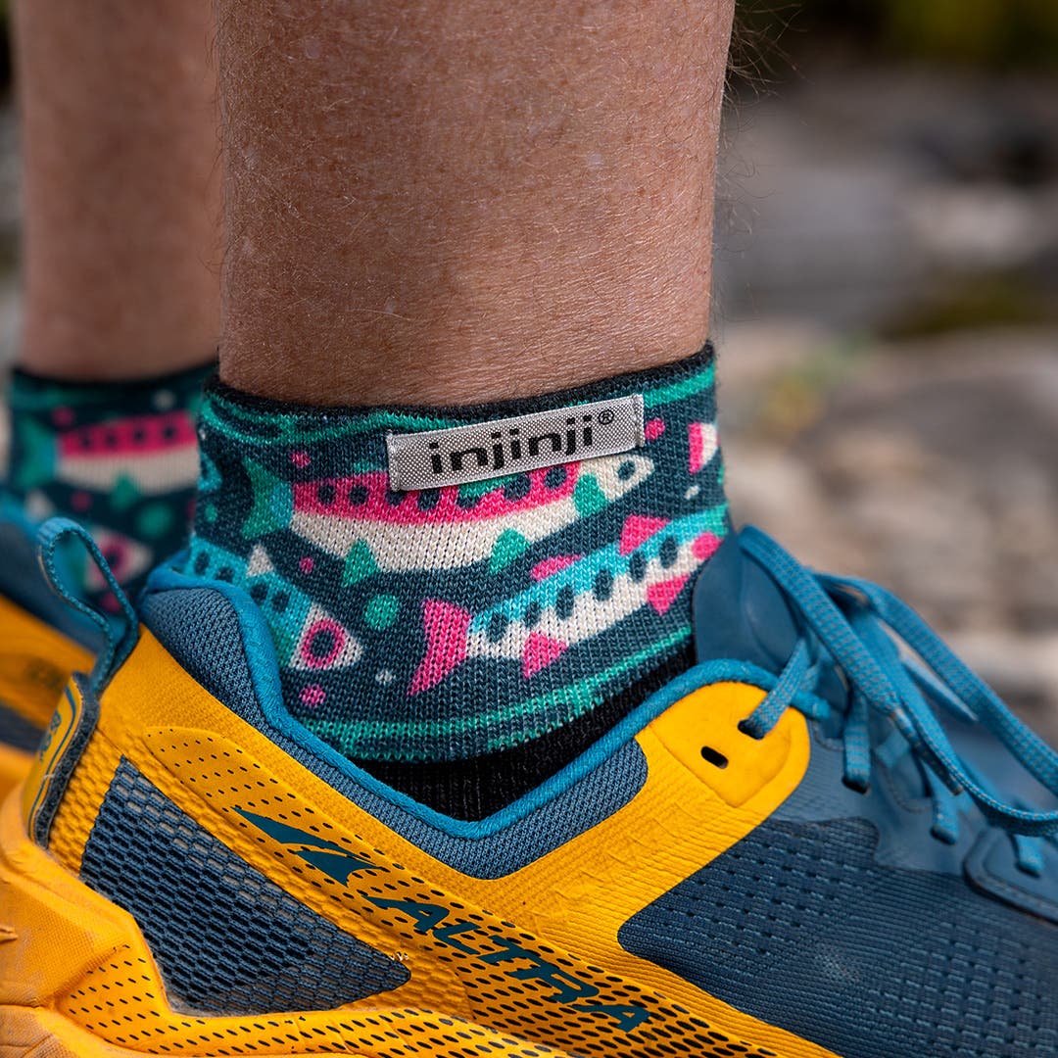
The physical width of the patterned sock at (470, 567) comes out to 10.0 centimetres.
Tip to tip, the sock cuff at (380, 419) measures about 9.4 centimetres.
